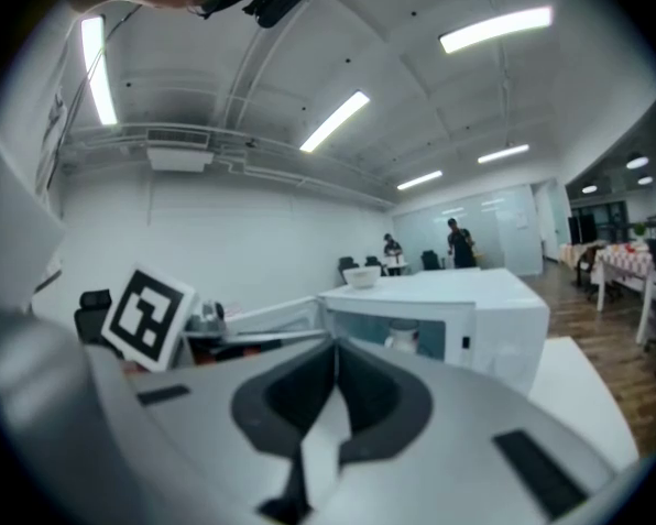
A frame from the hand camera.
Question: Give me the range from the camera to the cup near (x=402, y=337). Report lengths in m.
Answer: 0.36 metres

Question: Give me the range from the camera to the spot at pixel (x=193, y=282). Report lengths in m.
Answer: 2.25 metres

Question: Give me the range from the camera to the spot at pixel (x=320, y=211). Report lengths in m.
Answer: 3.91 metres

Question: Give me the range from the camera to the spot at pixel (x=280, y=168). Report lengths in m.
Answer: 2.96 metres

Question: Give me the range from the camera to the spot at pixel (x=335, y=170). Report lengths in m.
Answer: 3.89 metres

Question: Give me the range from the camera to the spot at pixel (x=365, y=206). Report lengths in m.
Answer: 4.95 metres

Question: From the camera's point of view, is the spot at pixel (x=374, y=274) or the spot at pixel (x=208, y=193) farther away?
Answer: the spot at pixel (x=208, y=193)

